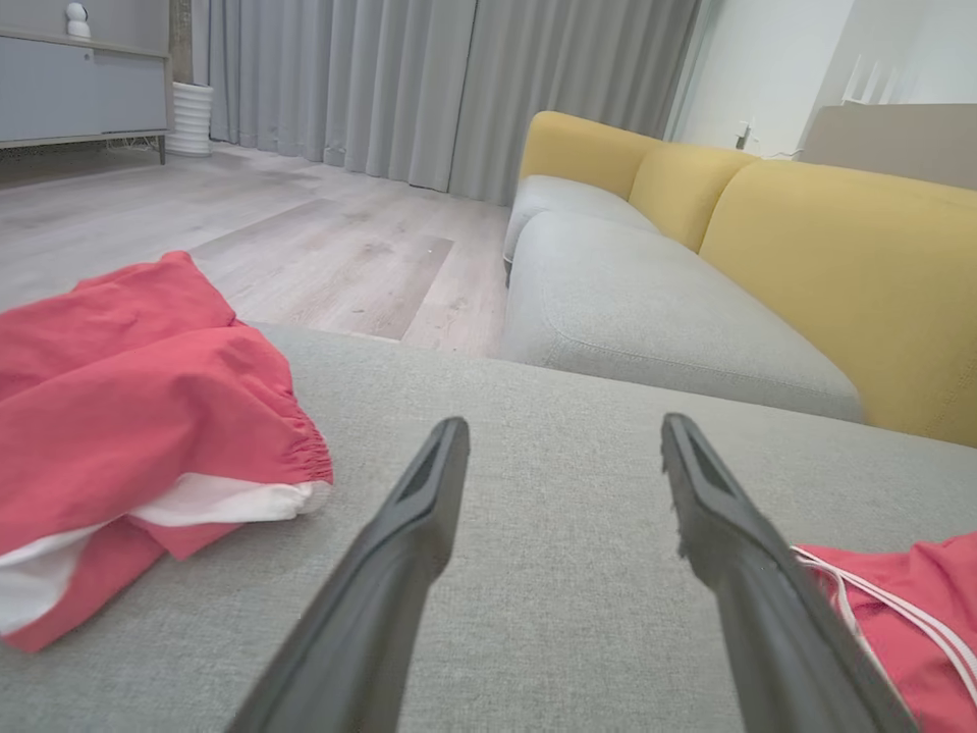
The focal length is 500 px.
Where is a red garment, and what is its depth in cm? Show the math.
Pixel: (119, 433)
Endpoints: (23, 307), (154, 561)
Size in the image = √((154 − 23)² + (561 − 307)²) = 286 px
Actual size ≈ 12.6 cm
Distance from the camera = focal length × actual size ÷ size in the image = 500 × 12.6 ÷ 286 = 22.0 cm
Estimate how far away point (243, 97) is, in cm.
322.1
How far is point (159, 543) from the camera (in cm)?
21.9
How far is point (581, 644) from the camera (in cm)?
23.5
